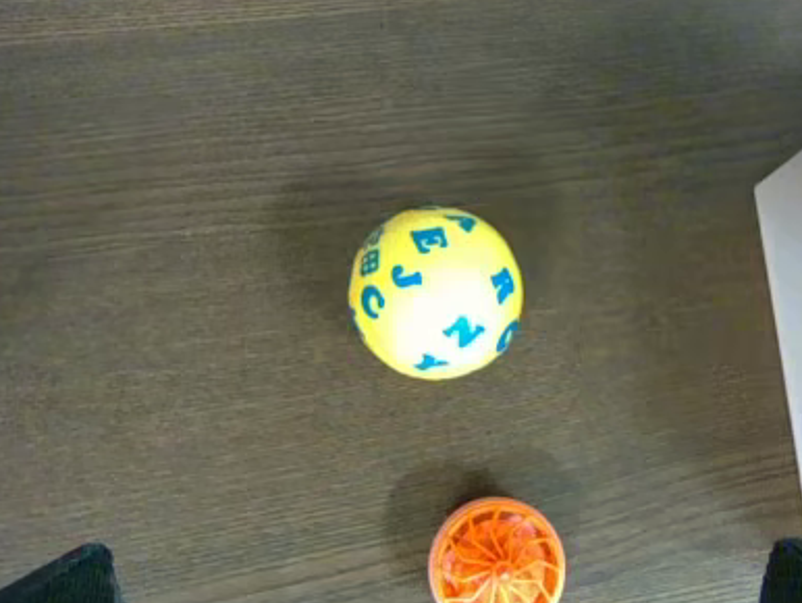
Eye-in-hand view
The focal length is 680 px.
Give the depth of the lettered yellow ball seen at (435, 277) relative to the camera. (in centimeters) 23.2 cm from the camera.
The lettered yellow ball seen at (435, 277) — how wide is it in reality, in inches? Just about 2.5 in.
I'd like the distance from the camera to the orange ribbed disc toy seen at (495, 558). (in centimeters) I'd estimate 25.1 cm.
